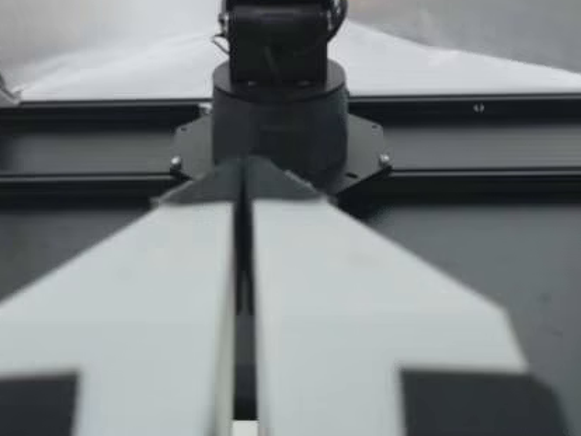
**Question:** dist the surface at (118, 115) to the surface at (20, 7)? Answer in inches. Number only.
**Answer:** 8.8

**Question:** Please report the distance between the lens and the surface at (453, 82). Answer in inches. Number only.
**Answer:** 42.0

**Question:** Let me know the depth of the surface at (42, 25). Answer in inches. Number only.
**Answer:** 42.0

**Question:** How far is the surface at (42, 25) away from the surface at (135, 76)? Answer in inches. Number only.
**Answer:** 5.1

